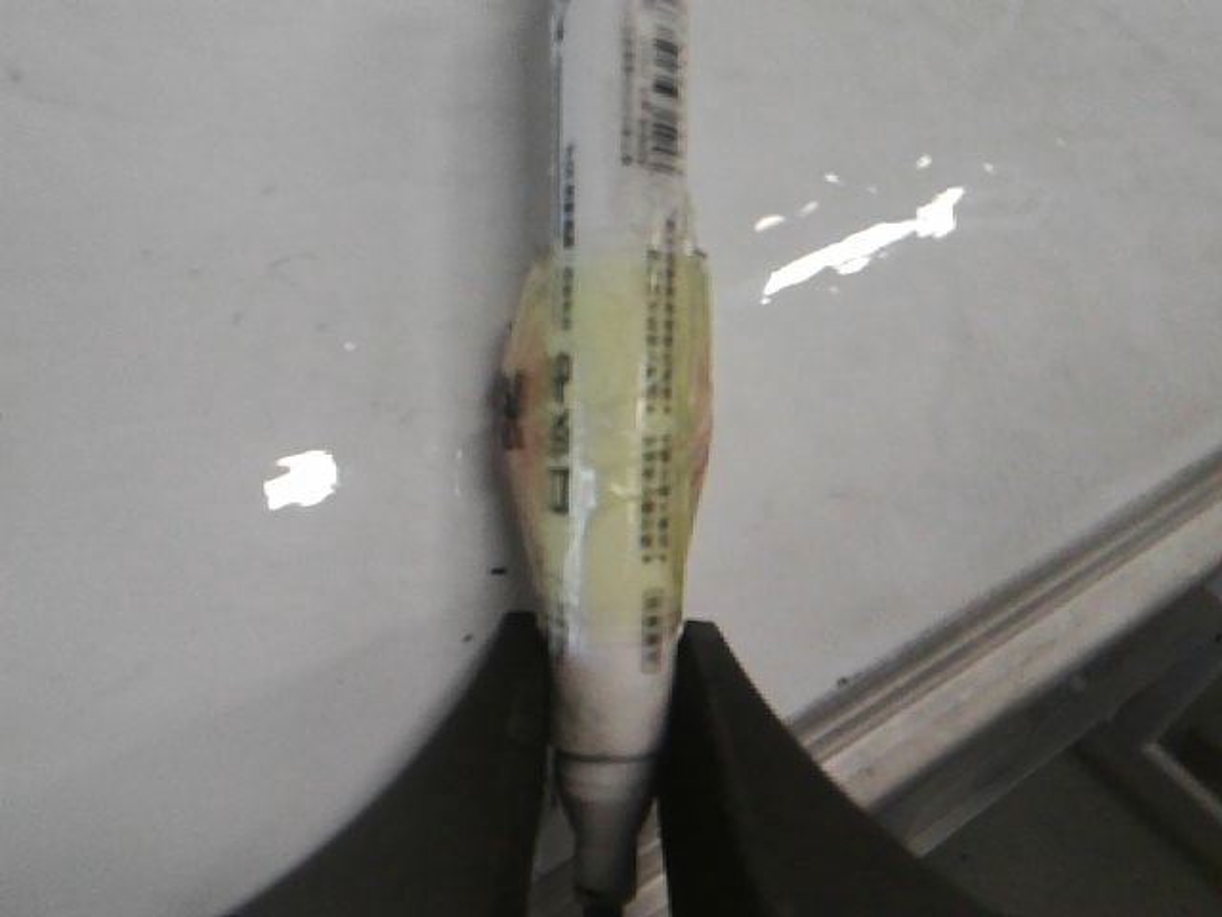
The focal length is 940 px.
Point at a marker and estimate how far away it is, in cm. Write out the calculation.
Location: (604, 425)
Endpoints: (506, 452), (705, 452)
Apparent size = 705 − 506 = 199 px
Physical size ≈ 2.2 cm
Distance = focal length × physical size ÷ apparent size = 940 × 2.2 ÷ 199 = 10.4 cm
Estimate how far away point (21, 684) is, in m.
0.106
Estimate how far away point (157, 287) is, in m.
0.110
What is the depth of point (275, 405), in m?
0.116
